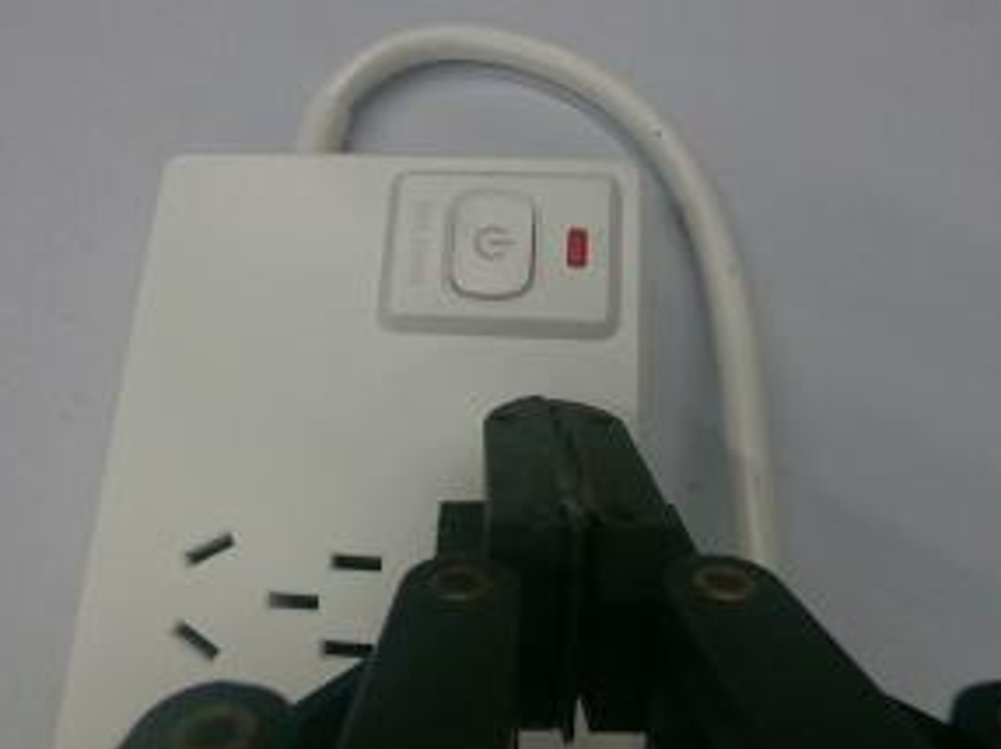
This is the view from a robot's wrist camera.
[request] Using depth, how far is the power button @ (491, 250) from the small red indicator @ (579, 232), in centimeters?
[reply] 1.4 centimetres
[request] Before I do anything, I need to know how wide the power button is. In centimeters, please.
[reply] 1.3 centimetres
